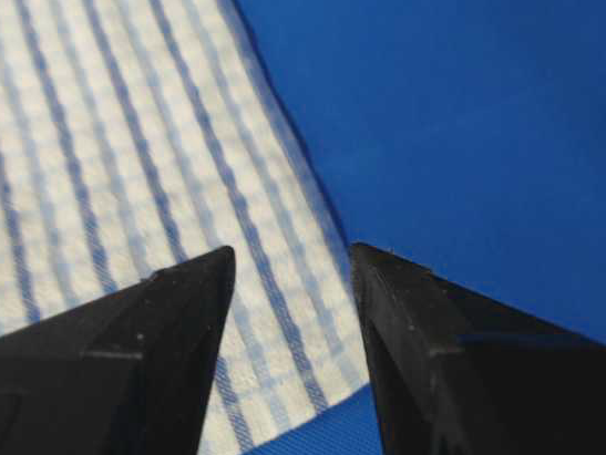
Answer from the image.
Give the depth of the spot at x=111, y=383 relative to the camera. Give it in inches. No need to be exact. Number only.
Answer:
3
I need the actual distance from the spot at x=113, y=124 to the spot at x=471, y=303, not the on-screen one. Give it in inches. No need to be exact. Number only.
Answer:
8
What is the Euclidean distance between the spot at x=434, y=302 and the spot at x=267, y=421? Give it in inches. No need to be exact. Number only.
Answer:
6
